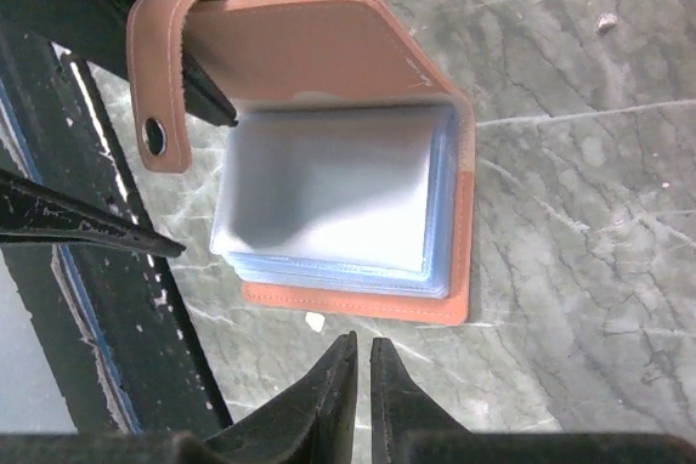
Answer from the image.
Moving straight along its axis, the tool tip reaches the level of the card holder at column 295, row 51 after 6.8cm.
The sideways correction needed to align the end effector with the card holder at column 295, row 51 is 2.0cm left.
